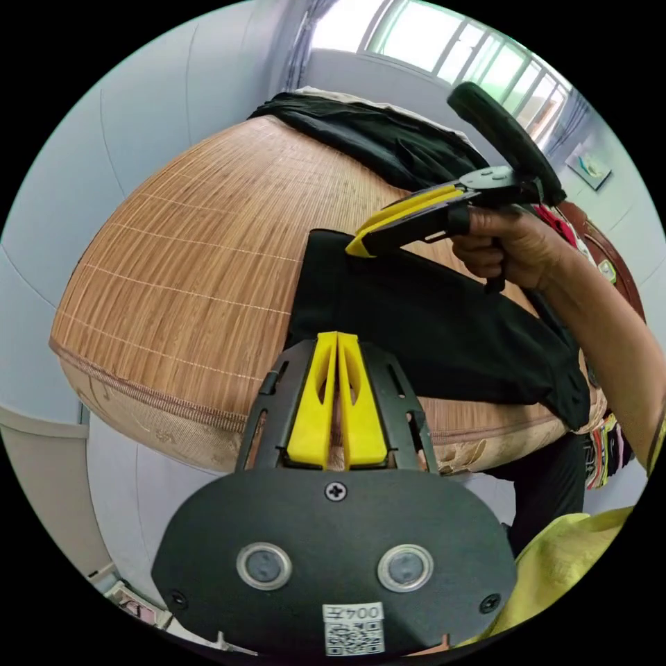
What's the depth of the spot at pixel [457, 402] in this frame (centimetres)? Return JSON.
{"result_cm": 28.7}
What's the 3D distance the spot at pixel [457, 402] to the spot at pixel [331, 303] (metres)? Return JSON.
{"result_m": 0.267}
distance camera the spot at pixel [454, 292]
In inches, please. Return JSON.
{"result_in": 13.5}
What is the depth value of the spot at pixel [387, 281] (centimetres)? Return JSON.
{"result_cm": 31.1}
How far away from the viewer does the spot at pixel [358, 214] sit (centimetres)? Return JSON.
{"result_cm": 40.6}
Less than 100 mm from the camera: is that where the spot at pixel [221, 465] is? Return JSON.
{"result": false}
